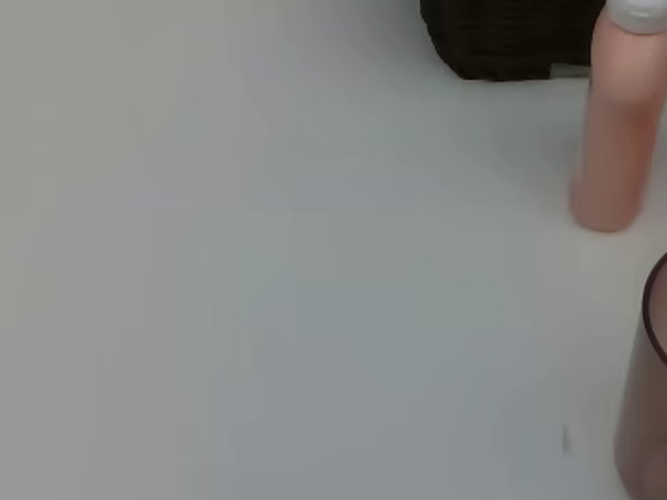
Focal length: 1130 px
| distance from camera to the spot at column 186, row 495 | 16.4 in. |
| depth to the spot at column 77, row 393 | 17.6 in. |
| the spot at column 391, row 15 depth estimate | 22.4 in. |
